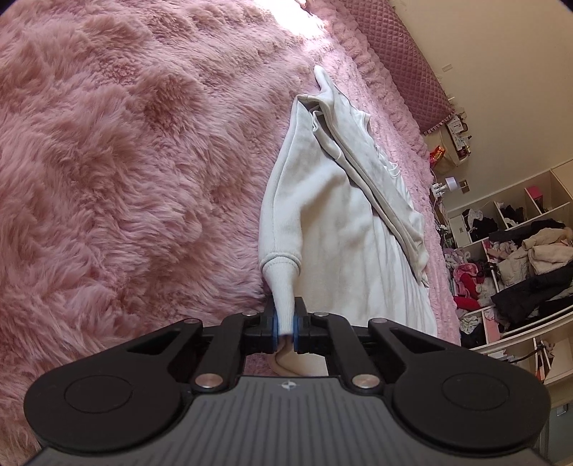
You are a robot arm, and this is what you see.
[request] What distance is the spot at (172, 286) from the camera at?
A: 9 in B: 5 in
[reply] B: 5 in
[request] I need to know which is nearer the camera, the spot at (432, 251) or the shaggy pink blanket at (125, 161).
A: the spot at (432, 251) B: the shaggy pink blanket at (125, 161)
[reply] B: the shaggy pink blanket at (125, 161)
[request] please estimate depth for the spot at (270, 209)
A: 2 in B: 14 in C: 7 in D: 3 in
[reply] C: 7 in
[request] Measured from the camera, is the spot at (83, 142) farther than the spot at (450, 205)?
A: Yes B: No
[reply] B: No
